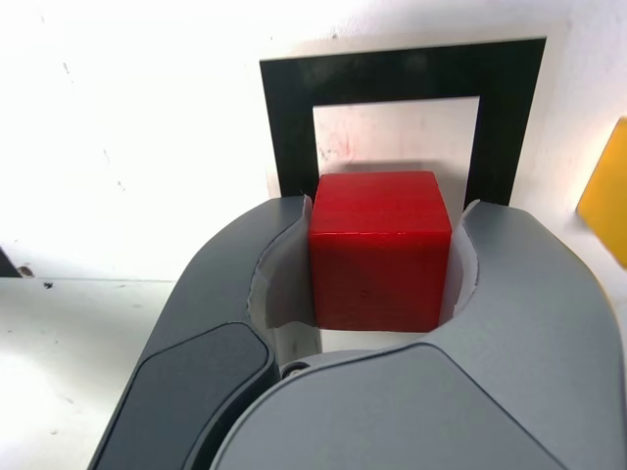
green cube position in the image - Not visible.
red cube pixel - x=379, y=249
